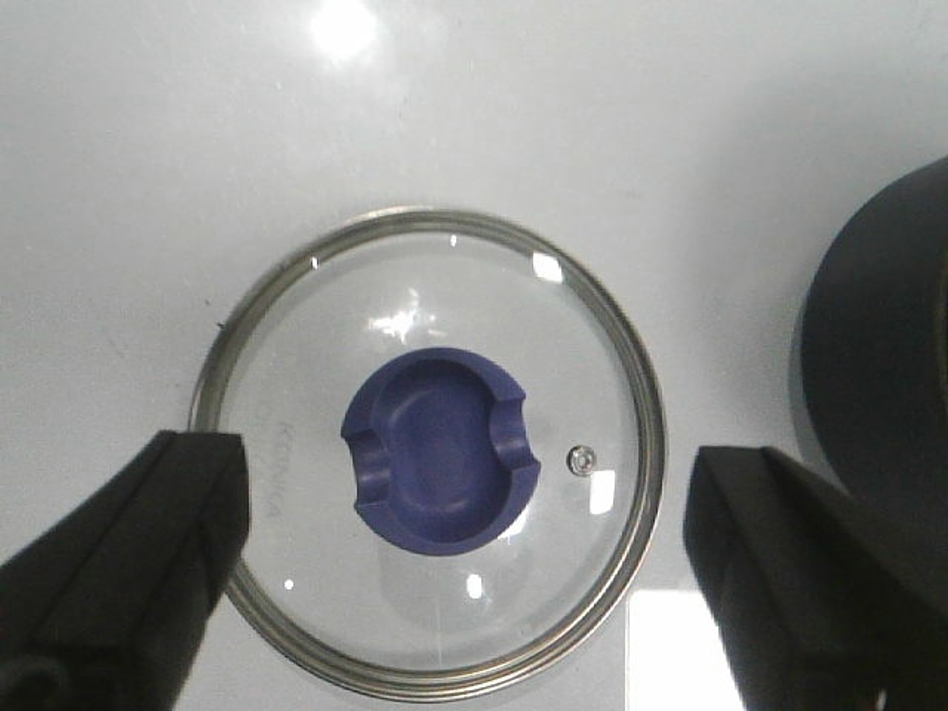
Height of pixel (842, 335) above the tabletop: 2.9 cm
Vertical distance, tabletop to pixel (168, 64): 0.0 cm
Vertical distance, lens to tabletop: 27.3 cm
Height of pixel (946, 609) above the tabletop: 20.2 cm
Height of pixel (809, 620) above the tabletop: 19.3 cm
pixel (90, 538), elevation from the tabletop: 17.9 cm
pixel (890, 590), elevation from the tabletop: 19.6 cm
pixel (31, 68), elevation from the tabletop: 0.0 cm
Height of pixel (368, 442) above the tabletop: 5.9 cm
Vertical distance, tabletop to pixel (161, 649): 18.6 cm
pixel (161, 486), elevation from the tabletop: 17.0 cm
